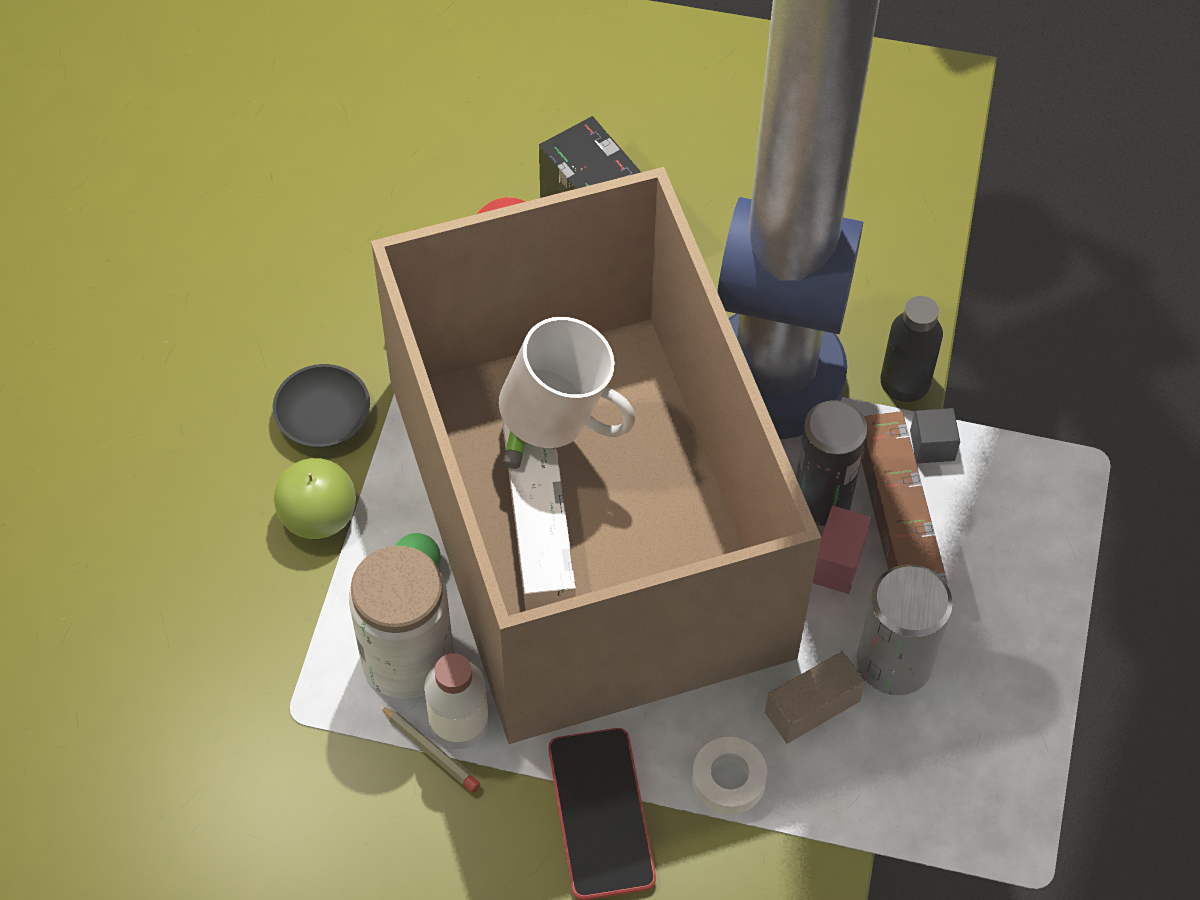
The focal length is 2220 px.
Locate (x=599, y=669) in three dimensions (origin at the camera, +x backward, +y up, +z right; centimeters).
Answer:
(-179.8, -17.8, 0.0)

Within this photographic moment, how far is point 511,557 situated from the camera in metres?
1.955

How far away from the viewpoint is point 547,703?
1.822m

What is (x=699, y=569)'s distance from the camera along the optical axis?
1.706m

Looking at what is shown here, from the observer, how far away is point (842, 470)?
6.200 feet

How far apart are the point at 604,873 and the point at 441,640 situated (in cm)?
23.2

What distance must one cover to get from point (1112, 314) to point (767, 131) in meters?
1.313

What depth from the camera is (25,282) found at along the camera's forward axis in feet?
6.914

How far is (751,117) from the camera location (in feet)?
7.270

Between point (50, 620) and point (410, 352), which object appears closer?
point (410, 352)

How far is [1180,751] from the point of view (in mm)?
2590

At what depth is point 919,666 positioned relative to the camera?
1.844m

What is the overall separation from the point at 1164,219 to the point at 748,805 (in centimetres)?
145.1

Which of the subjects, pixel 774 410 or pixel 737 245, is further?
pixel 774 410

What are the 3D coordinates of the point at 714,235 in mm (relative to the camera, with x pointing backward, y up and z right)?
(-2141, 207, 111)

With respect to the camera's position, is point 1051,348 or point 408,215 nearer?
point 408,215

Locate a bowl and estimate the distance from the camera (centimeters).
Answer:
(321, 405), 203.5 centimeters

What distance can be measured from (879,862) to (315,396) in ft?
2.995
